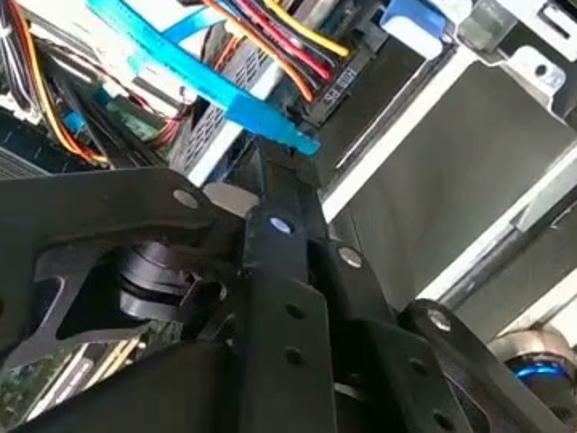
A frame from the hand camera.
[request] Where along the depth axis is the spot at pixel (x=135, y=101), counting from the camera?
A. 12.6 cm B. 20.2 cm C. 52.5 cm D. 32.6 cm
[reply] D.
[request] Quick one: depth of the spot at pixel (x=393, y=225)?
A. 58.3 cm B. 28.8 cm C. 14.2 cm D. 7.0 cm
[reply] B.
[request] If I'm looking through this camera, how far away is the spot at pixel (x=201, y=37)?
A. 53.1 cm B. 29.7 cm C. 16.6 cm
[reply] B.
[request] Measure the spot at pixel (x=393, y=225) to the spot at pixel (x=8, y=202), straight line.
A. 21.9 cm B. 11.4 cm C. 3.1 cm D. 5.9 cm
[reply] A.
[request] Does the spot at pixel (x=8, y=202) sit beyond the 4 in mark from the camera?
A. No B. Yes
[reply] A.
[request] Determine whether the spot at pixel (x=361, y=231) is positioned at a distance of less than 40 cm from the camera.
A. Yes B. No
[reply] A.
